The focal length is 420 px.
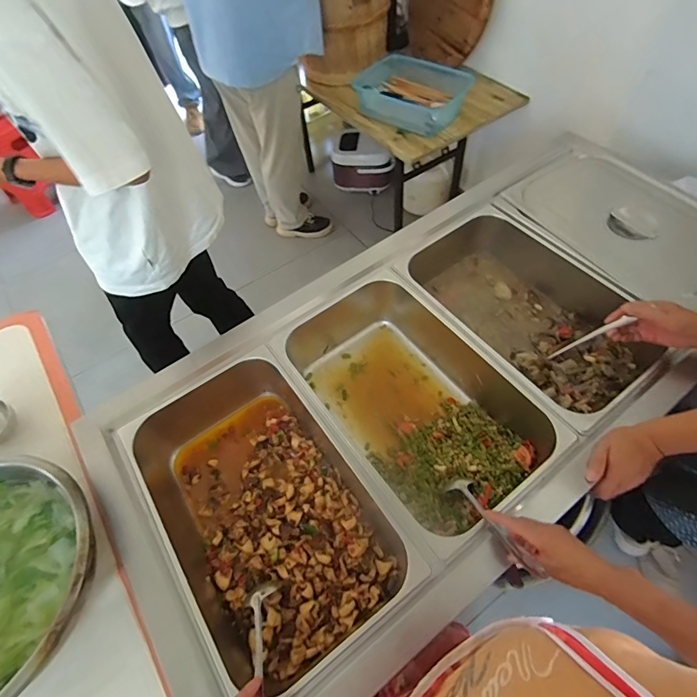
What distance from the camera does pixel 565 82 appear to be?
1484mm

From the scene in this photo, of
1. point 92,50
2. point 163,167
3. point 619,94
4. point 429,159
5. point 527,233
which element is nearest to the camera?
point 92,50

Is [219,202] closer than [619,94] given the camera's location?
Yes

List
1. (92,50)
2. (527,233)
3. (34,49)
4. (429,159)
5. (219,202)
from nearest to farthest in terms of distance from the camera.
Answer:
(34,49) → (92,50) → (527,233) → (219,202) → (429,159)

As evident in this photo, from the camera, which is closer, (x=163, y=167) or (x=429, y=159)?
(x=163, y=167)

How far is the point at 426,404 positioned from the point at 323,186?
5.989 feet

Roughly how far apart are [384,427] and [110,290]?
70.5 centimetres

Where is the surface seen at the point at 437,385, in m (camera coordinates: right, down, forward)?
(0.196, 0.081, 0.914)

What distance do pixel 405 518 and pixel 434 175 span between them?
1669 mm

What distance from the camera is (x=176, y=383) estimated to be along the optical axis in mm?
1186

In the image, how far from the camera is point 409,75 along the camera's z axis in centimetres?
155.4

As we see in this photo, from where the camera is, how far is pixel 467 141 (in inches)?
70.86

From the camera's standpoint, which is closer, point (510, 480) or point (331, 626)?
point (331, 626)

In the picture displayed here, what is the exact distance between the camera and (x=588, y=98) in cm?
142.9

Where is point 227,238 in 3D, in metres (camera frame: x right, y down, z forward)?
(-0.684, -0.618, 2.340)

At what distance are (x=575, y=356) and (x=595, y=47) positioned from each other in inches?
44.32

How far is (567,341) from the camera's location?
893 mm

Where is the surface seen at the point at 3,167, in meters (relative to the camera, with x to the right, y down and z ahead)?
(-0.586, -0.307, 0.707)

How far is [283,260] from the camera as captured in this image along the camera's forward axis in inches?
99.99

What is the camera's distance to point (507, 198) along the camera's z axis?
1.030 meters

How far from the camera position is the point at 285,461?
32.47 inches

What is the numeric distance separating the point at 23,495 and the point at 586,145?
1.449 metres

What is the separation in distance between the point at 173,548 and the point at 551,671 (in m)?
0.562
